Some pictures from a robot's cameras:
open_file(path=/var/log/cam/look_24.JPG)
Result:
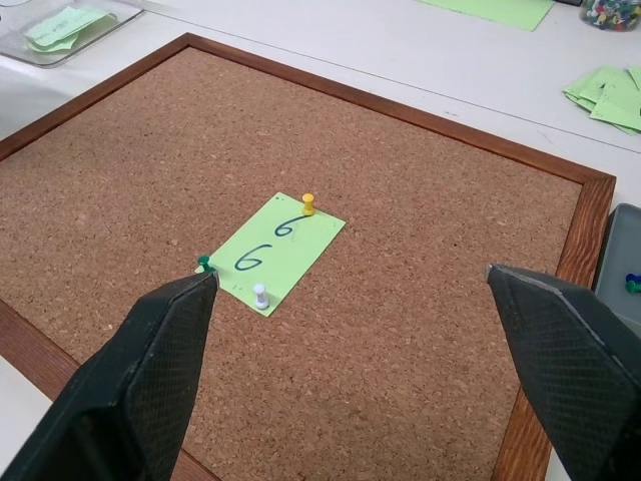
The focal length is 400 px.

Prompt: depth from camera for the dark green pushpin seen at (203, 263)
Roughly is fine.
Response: 22 cm

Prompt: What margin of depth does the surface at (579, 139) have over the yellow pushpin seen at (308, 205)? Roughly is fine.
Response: 7 cm

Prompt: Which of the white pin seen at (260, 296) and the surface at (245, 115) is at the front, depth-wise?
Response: the white pin seen at (260, 296)

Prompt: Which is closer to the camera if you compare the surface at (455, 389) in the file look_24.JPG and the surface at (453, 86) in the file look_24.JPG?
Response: the surface at (455, 389) in the file look_24.JPG

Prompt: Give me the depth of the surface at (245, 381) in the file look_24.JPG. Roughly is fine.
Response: 19 cm

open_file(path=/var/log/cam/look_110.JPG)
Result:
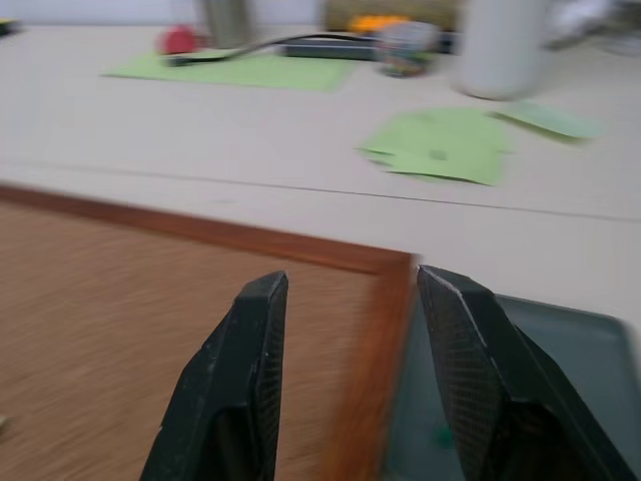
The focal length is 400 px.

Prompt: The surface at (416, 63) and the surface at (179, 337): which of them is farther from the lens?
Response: the surface at (416, 63)

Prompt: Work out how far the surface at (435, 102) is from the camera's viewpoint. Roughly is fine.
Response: 38 cm

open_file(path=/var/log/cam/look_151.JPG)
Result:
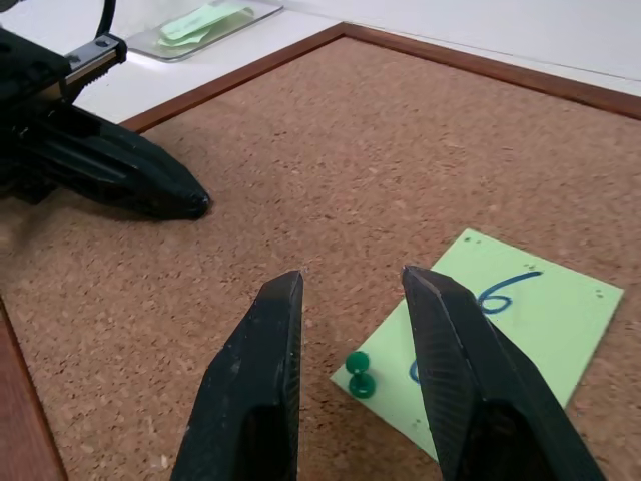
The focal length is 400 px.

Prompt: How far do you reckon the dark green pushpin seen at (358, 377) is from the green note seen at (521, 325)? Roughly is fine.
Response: 5 cm

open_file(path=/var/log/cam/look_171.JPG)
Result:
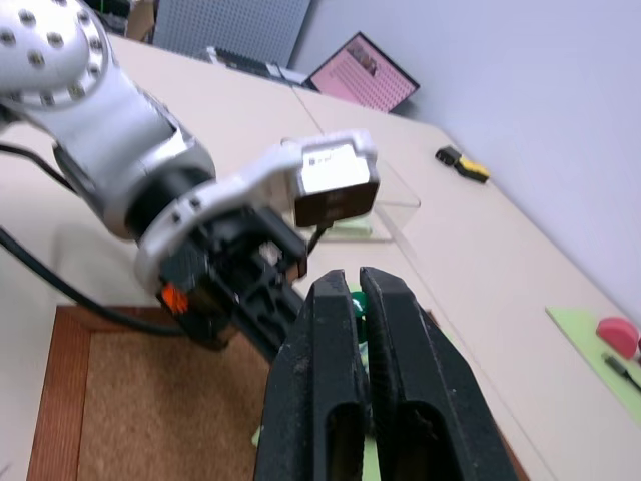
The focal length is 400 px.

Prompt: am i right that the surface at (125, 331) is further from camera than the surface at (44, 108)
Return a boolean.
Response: true

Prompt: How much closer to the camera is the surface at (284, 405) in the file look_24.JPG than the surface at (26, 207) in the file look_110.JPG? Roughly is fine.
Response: 10 cm

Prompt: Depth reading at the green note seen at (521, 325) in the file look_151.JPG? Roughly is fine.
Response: 12 cm

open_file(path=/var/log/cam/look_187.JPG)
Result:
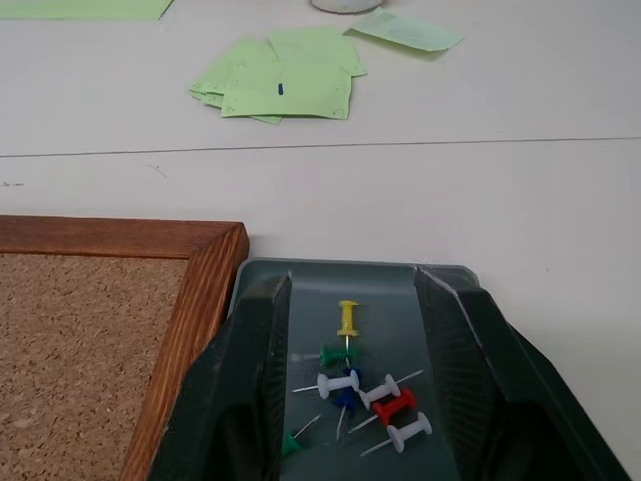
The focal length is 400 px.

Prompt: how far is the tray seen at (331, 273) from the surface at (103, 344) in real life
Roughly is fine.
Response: 9 cm

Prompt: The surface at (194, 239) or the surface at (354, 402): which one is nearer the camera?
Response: the surface at (354, 402)

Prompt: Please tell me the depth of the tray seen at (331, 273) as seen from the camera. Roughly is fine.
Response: 17 cm

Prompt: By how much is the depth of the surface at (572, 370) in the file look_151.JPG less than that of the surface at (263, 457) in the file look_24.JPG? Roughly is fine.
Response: 6 cm

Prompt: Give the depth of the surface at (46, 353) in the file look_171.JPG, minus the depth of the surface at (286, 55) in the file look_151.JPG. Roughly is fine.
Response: -7 cm

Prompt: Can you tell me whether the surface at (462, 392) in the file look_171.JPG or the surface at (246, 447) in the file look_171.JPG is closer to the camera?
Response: the surface at (462, 392) in the file look_171.JPG

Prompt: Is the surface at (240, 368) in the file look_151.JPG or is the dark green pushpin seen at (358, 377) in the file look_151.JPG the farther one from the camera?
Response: the dark green pushpin seen at (358, 377) in the file look_151.JPG

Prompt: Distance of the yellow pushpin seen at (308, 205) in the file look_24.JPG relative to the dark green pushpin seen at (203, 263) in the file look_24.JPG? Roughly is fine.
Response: 7 cm

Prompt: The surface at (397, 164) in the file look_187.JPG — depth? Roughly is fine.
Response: 22 cm

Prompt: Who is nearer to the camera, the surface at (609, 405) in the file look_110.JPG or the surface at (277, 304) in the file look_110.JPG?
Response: the surface at (277, 304) in the file look_110.JPG

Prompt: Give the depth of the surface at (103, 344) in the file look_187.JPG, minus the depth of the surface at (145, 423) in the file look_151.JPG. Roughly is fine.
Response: 3 cm

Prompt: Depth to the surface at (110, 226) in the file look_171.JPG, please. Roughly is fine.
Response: 19 cm

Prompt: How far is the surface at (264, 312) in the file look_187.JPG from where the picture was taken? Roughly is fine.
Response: 7 cm

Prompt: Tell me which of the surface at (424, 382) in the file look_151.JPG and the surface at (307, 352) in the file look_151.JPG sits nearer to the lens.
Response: the surface at (424, 382) in the file look_151.JPG

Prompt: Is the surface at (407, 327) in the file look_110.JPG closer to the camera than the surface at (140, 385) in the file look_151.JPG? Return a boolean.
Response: false

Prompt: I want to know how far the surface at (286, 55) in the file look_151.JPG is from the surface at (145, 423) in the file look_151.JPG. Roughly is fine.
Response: 25 cm

